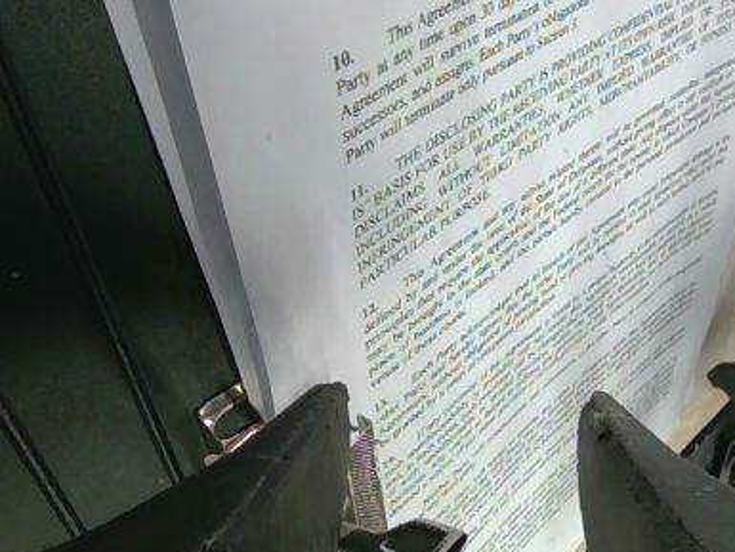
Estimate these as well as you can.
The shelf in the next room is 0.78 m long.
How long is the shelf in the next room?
The shelf in the next room is 0.78 m long.
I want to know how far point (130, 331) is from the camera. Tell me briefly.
Looking through the camera, point (130, 331) is about 0.14 m away.
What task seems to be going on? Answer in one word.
Grasping
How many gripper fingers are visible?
Two gripper fingers are visible.
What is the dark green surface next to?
The dark green surface is next to the white printed paper.
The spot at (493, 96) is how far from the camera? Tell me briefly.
The depth of the spot at (493, 96) is 0.17 m.
